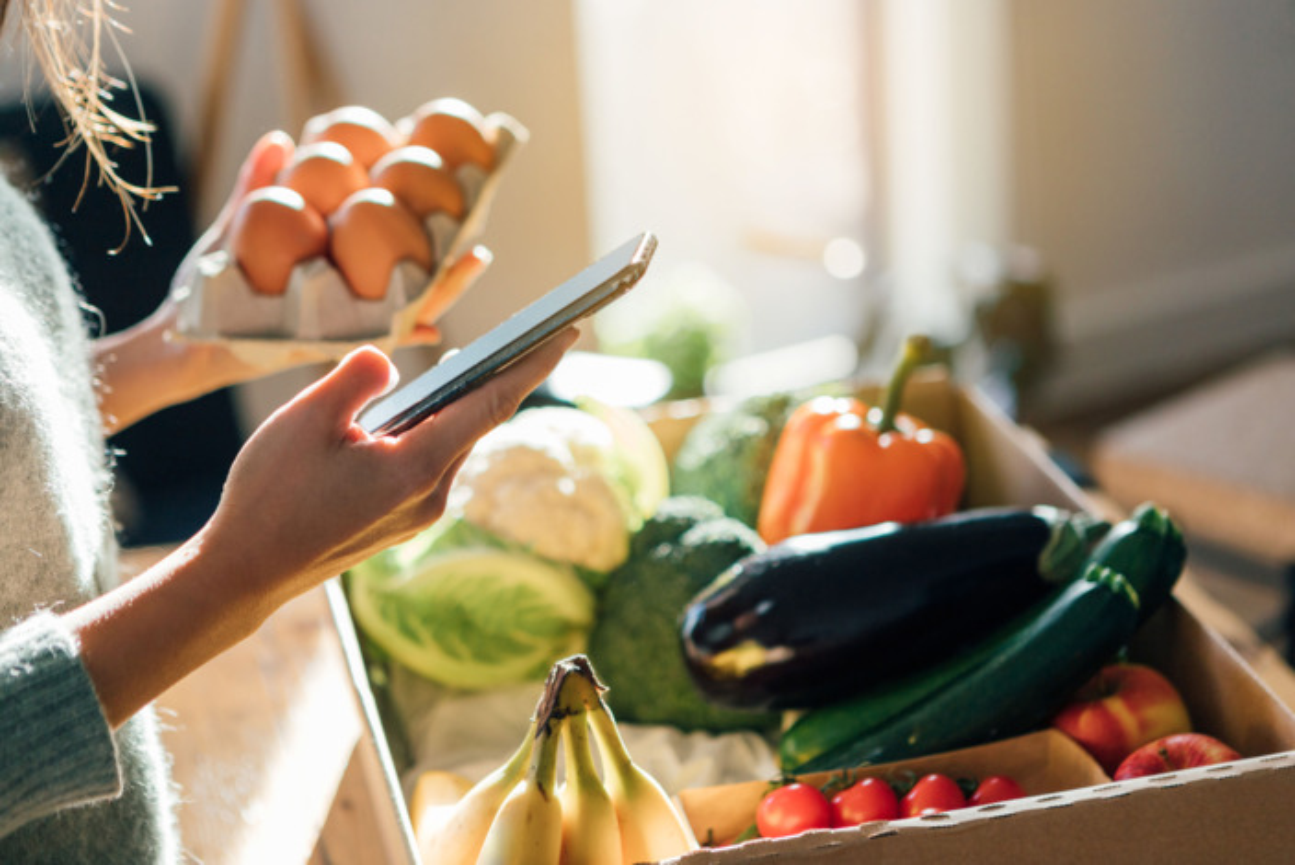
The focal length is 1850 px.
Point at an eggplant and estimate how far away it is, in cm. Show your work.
Pixel: (872, 602)
Edges: (685, 657), (1108, 529)
Span in the image = √((1108 - 685)² + (657 - 529)²) = 442 px
True span ≈ 19.8 cm
Depth = focal length × true span / span in the image = 1850 × 19.8 / 442 = 82.9 cm
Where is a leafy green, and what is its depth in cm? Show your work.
Pixel: (469, 608)
Edges: (348, 589), (591, 624)
Span in the image = √((591 - 348)² + (624 - 589)²) = 246 px
True span ≈ 11.8 cm
Depth = focal length × true span / span in the image = 1850 × 11.8 / 246 = 88.7 cm
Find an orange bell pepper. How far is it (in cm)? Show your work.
Pixel: (859, 464)
Edges: (760, 503), (946, 435)
Span in the image = √((946 - 760)² + (503 - 435)²) = 198 px
True span ≈ 9.9 cm
Depth = focal length × true span / span in the image = 1850 × 9.9 / 198 = 92.5 cm
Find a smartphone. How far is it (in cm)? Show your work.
Pixel: (510, 339)
Edges: (366, 431), (653, 247)
Span in the image = √((653 - 366)² + (431 - 247)²) = 341 px
True span ≈ 12.2 cm
Depth = focal length × true span / span in the image = 1850 × 12.2 / 341 = 66.2 cm
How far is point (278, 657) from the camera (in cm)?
93.5
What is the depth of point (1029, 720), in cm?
79.0
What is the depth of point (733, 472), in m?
0.978
